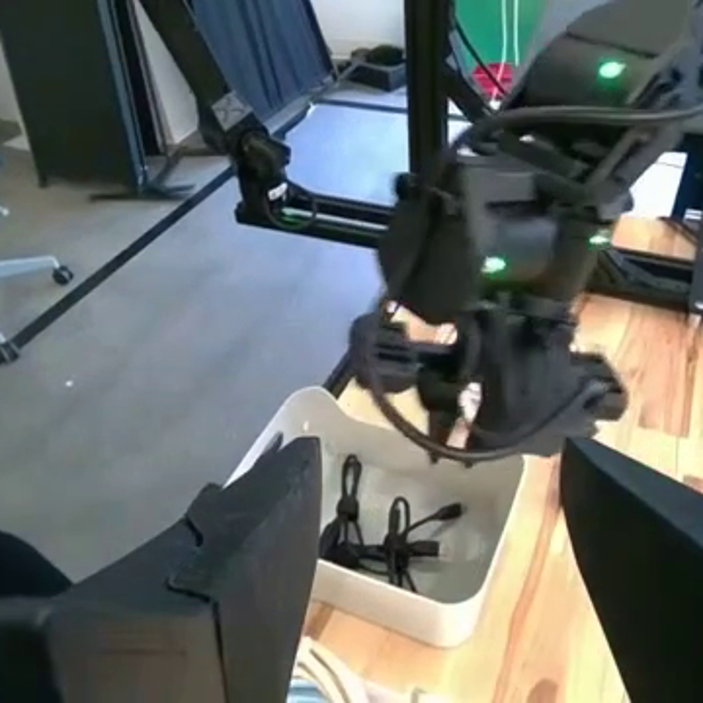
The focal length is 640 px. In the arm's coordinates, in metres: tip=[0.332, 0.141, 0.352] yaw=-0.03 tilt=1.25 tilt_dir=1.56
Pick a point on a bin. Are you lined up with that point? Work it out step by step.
Bin: at (379, 606)
Going straight down, the gripper lands: below the picture
Gap right in the picture ≈ -0.042 m
Gap up in the picture ≈ 0.149 m
Picture right, in the arm's axes = (cos(yaw), sin(yaw)) = (cos(-0.03), sin(-0.03)) = (1.000, -0.030)
Picture up, in the arm's axes = (-sin(yaw), cos(yaw)) = (0.030, 1.000)
Move = gap right × picture right + gap up × picture up = -0.042 × (1.000, -0.030) + 0.149 × (0.030, 1.000) = (-0.038, 0.150) m
Target = tip + move = (0.332, 0.141) + (-0.038, 0.150) = (0.294, 0.291) m
Distance to move = √((-0.038)² + 0.150²) = 0.155 m
Lined up (within 0.02 m)? 0.155 ≥ 0.02, so no
